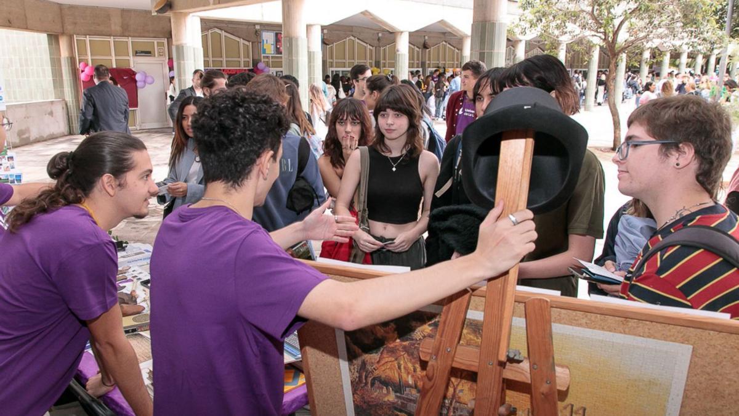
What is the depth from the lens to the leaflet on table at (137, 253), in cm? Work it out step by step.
Edges: (117, 255), (151, 255)
Real span across the line of sight ≈ 19.3 cm
Span in pixels = 151 − 117 = 34 px
Focal length ≈ 530 px
Distance from the camera = focal length × real span / span in pixels = 530 × 19.3 / 34 = 300.9 cm
